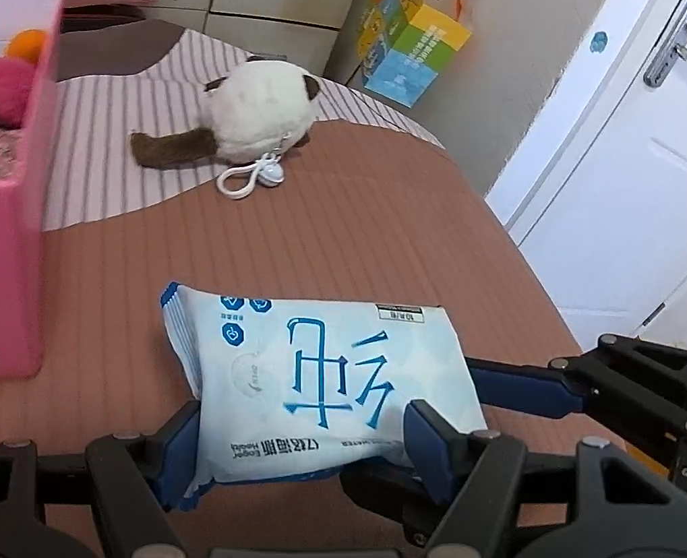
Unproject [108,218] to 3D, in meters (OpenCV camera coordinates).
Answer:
(-0.137, -0.037, 0.272)

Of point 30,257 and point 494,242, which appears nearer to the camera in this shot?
point 30,257

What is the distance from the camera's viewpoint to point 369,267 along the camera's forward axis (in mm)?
331

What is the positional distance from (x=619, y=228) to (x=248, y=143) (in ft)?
3.011

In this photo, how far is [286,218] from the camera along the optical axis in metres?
0.335

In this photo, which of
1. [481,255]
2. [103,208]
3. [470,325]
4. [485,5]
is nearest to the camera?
[103,208]

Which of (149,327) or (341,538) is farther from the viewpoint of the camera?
(149,327)

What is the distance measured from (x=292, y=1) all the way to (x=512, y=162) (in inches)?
26.22

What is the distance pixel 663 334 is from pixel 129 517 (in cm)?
170.4

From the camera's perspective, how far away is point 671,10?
22.77 inches

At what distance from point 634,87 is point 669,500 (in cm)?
83.0

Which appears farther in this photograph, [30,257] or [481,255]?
[481,255]

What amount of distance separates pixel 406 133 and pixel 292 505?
15.99 inches

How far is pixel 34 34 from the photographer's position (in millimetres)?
290

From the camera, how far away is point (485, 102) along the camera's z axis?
786 mm

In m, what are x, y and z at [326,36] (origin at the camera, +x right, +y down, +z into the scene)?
(-0.033, -0.610, 1.167)

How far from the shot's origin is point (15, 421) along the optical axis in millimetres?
174

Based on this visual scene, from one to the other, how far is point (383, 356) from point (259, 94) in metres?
0.221

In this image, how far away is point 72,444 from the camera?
0.587 ft

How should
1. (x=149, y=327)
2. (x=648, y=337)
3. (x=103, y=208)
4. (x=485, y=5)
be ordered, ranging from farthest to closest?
(x=648, y=337)
(x=485, y=5)
(x=103, y=208)
(x=149, y=327)

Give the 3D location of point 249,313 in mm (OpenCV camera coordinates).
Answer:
(-31, 11, 164)

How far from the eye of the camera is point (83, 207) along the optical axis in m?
0.269

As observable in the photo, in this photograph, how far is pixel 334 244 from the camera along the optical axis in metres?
0.335
